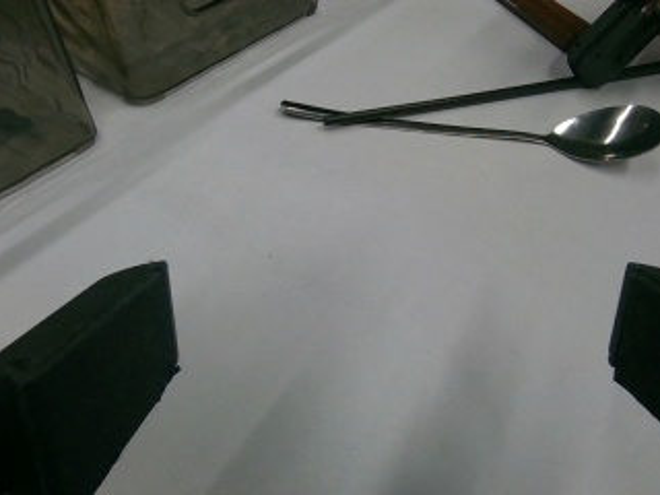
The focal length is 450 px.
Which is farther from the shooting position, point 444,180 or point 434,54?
point 434,54

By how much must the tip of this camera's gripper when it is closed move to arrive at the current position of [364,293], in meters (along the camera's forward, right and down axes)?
(0.043, -0.003, 0.009)

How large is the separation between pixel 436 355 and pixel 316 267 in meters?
0.052

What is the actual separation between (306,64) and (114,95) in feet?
0.327

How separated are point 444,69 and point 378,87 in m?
0.049

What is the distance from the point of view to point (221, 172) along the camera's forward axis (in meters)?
0.191

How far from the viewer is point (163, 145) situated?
7.83 inches

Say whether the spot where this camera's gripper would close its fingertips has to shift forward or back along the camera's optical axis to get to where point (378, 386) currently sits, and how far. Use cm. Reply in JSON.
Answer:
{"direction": "forward", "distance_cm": 2.2}

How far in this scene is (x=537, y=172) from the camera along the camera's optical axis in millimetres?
205

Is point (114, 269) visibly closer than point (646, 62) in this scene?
Yes

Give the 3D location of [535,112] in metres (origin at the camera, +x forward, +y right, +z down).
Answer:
(0.237, 0.112, -0.073)

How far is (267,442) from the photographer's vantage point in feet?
0.404

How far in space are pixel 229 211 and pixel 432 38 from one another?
0.631 ft

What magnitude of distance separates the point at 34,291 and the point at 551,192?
0.205 m

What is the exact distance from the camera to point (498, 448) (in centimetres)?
12.5

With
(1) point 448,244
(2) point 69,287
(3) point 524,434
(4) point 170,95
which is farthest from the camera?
(4) point 170,95

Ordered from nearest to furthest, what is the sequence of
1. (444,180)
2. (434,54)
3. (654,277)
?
(654,277), (444,180), (434,54)

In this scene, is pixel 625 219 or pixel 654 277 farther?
pixel 625 219

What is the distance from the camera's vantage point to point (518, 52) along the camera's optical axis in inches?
11.06

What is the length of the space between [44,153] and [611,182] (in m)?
0.245

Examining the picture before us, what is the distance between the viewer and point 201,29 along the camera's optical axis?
21.9 cm

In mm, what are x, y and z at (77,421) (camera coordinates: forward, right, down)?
(64, -35, 24)

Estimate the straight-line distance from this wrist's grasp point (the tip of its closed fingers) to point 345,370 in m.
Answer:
0.041

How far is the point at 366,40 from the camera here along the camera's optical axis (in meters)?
0.275

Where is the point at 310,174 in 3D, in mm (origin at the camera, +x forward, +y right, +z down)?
(193, -8, -31)

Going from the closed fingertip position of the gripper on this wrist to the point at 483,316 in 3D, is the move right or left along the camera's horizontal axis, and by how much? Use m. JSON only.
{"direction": "right", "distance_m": 0.038}

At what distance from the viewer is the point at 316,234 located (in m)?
0.172
